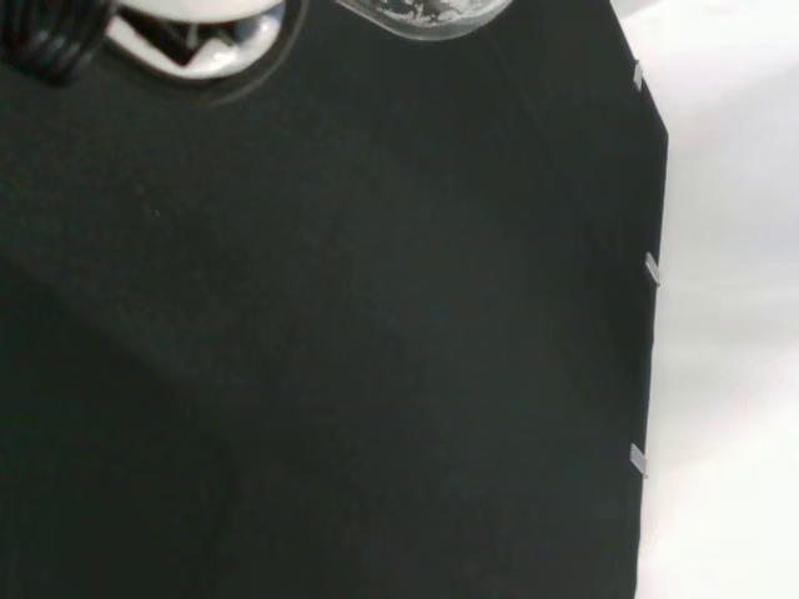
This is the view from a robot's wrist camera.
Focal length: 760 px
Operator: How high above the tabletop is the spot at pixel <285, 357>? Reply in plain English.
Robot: Measured up from the tabletop, the spot at pixel <285, 357> is at 0.000 m.
